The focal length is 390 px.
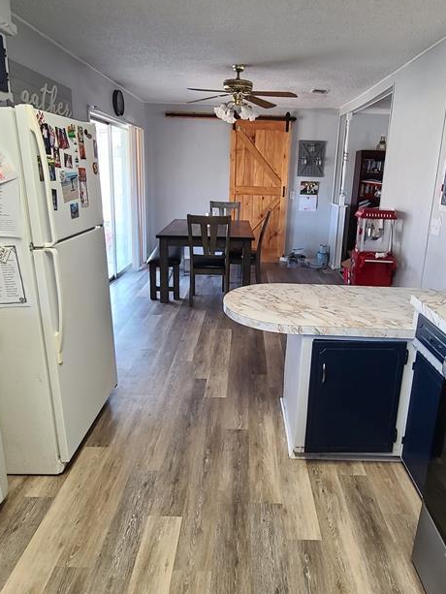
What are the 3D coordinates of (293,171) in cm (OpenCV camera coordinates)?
(114, -203, 612)

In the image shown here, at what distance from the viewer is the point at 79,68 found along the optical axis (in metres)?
3.57

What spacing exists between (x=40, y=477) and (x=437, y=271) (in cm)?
268

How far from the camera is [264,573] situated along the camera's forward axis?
155 centimetres

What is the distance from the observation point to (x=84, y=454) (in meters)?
2.18

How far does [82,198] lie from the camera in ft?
6.63

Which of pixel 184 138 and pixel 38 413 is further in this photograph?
pixel 184 138

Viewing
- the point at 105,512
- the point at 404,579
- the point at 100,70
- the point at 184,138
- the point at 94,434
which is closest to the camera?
the point at 404,579

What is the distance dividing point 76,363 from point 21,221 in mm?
783

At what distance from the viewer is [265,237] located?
638 cm

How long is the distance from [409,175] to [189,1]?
2104 mm

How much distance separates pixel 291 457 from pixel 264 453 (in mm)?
147

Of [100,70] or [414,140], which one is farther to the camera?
[100,70]

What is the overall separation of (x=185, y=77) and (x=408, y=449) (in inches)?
158

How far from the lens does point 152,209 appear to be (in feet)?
21.0

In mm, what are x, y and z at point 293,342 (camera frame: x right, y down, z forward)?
(391, 247, 2153)

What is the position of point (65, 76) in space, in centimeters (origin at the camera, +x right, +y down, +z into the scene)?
(-134, -190, 328)

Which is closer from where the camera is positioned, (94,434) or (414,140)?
(94,434)

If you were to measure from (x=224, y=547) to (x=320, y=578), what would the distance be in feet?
1.26

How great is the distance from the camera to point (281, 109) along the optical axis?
5.81 meters

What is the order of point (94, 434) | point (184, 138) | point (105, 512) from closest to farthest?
point (105, 512), point (94, 434), point (184, 138)

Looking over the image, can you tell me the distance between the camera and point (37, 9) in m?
2.40

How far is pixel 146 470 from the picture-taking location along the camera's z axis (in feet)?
6.76
